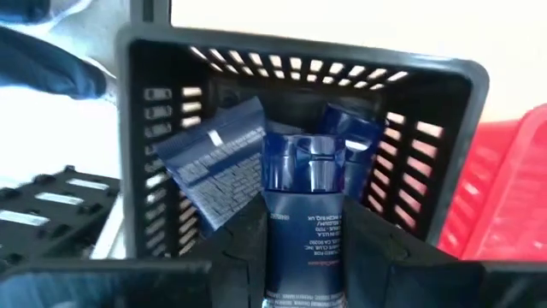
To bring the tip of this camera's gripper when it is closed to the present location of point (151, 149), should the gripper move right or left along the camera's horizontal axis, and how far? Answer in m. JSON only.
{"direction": "left", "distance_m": 0.057}

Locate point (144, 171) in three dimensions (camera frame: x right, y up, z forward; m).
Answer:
(-0.048, -0.006, 0.103)

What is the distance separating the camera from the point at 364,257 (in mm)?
72

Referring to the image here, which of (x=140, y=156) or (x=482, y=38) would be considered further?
(x=482, y=38)

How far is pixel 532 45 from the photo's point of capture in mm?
122

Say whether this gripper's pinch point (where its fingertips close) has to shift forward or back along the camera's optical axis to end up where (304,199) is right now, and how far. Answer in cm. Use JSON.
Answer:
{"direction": "back", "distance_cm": 2.7}

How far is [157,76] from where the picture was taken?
0.100 meters

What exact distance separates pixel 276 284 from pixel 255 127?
0.058m

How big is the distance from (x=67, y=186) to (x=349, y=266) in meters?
0.354

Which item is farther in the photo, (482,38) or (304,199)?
(482,38)

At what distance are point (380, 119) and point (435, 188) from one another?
4.8 cm

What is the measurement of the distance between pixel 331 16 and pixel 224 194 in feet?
0.305

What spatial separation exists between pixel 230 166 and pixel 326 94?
5.9 cm

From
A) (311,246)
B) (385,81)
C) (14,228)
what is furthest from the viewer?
(14,228)

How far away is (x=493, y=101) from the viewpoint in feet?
0.426

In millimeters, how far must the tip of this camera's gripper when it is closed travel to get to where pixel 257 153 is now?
25

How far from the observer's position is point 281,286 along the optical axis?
81mm

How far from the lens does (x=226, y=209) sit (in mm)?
110

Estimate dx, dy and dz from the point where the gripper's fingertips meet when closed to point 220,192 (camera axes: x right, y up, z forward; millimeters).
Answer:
(-32, 4, 1)

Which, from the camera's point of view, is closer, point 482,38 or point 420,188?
point 420,188

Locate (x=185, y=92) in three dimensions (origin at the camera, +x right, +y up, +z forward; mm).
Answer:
(-38, 27, 120)

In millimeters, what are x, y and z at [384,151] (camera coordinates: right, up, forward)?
(50, 1, 126)

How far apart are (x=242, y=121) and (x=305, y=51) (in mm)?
41

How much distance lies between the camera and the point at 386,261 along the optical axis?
6.1 cm

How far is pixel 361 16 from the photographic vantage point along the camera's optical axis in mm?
126

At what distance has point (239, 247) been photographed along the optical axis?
63 mm

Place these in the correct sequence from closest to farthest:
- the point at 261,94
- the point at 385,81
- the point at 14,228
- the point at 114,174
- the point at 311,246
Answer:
the point at 311,246
the point at 385,81
the point at 261,94
the point at 14,228
the point at 114,174
